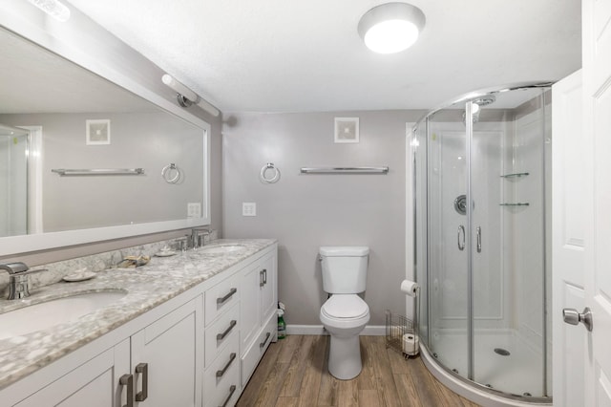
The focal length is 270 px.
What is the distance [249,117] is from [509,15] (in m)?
1.98

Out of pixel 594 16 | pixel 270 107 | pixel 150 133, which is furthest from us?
pixel 270 107

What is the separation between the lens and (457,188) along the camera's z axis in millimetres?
2057

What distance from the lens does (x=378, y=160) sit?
8.21 feet

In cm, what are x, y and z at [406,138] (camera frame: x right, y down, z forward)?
(92, -60, 248)

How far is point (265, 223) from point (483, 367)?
1.96 m

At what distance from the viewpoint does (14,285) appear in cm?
93

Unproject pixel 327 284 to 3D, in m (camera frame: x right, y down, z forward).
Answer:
(0.19, 0.69, 2.32)

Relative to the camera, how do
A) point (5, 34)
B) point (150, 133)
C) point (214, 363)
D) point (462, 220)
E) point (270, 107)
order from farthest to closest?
1. point (270, 107)
2. point (462, 220)
3. point (150, 133)
4. point (214, 363)
5. point (5, 34)

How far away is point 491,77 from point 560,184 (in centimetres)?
106

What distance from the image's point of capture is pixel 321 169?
2.49 m

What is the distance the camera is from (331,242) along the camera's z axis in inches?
98.9

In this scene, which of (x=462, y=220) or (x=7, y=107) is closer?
(x=7, y=107)

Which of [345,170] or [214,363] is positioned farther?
[345,170]

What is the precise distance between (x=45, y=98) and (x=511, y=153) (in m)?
2.76

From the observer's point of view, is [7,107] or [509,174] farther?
[509,174]

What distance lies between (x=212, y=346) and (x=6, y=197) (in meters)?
1.00

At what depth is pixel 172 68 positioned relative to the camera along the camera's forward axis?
69.2 inches

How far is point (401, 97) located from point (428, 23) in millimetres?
932

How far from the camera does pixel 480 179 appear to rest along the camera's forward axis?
2.01 metres

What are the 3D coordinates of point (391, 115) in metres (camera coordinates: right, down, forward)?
(0.80, -0.81, 2.49)

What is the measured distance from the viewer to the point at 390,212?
249 centimetres

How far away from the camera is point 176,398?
1.01 meters
